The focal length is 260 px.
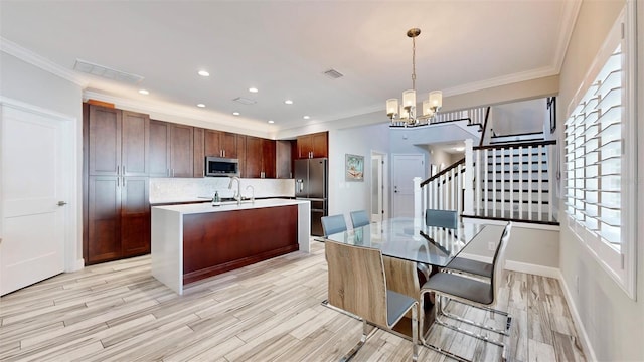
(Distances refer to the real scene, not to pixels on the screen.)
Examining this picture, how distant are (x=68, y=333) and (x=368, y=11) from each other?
140 inches

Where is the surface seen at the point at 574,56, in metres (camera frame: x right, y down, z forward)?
(2.16, -1.07, 2.26)

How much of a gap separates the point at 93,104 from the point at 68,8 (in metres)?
2.22

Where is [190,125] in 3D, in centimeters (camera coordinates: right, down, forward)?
(-259, -110, 519)

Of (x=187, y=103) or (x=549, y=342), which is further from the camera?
(x=187, y=103)

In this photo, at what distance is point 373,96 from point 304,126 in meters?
2.26

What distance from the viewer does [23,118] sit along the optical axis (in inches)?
118

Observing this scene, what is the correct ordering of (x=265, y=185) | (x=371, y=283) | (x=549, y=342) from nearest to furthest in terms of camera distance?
(x=371, y=283)
(x=549, y=342)
(x=265, y=185)

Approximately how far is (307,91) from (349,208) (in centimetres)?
308

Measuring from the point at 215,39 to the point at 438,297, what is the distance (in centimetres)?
330

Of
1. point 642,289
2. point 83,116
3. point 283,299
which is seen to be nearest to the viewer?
point 642,289

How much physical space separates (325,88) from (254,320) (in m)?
3.11

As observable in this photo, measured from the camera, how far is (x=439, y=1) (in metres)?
2.02

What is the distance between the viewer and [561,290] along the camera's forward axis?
9.48 feet

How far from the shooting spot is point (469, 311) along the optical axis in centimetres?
251

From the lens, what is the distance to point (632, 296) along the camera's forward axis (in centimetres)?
108

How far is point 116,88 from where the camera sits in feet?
12.9

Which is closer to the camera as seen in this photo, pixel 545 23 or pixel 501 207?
pixel 545 23

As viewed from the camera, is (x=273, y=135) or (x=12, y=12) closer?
(x=12, y=12)

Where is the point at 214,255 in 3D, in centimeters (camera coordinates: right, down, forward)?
(-137, 96, 338)

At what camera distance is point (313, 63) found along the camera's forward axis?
3.07 m

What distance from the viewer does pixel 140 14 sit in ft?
7.19

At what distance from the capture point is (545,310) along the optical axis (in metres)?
2.48
